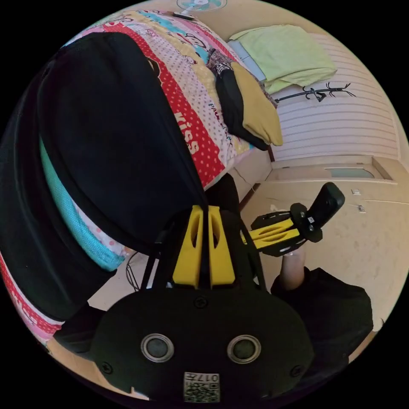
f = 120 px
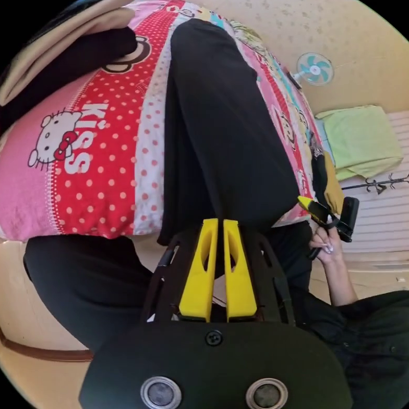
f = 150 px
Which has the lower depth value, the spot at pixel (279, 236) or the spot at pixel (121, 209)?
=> That's the spot at pixel (121, 209).
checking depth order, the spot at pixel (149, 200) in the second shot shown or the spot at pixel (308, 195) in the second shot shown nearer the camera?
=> That would be the spot at pixel (149, 200) in the second shot shown.
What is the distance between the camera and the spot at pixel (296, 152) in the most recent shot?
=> I'd say 50.4 centimeters.
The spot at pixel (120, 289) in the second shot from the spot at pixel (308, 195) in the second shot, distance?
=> Close to 62.3 centimeters.
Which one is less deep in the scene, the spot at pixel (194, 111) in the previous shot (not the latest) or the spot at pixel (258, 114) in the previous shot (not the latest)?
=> The nearer one is the spot at pixel (194, 111) in the previous shot (not the latest).
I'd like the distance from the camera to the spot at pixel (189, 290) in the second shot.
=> About 6.5 centimeters from the camera.
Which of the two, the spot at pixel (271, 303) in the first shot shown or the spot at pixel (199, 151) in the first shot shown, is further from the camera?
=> The spot at pixel (199, 151) in the first shot shown, it's more distant.
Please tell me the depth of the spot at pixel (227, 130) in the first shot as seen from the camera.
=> The spot at pixel (227, 130) in the first shot sits about 30.8 centimeters away.
